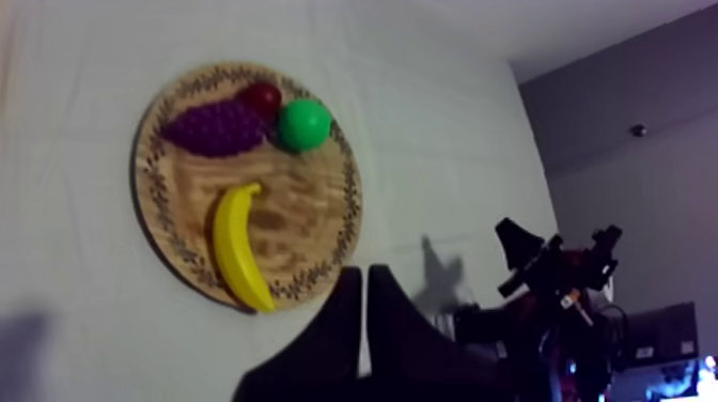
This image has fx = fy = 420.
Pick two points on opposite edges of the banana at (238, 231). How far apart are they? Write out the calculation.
Physical size ≈ 13.0 cm
Edge pixels: (233, 188), (247, 304)
Size in the image = √((247 - 233)² + (304 - 188)²) = 117 px
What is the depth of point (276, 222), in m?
0.509
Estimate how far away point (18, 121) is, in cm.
32.1
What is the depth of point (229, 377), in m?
0.413
